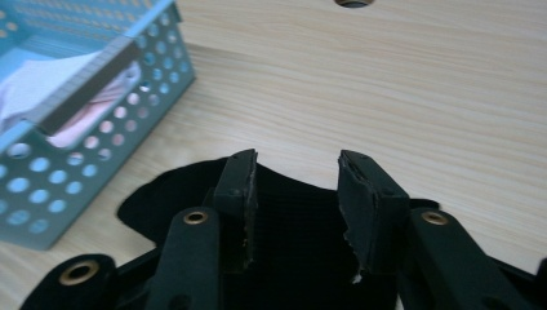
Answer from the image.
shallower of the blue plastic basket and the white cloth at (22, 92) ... The blue plastic basket
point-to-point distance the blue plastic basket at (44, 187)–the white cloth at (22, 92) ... 14.1cm
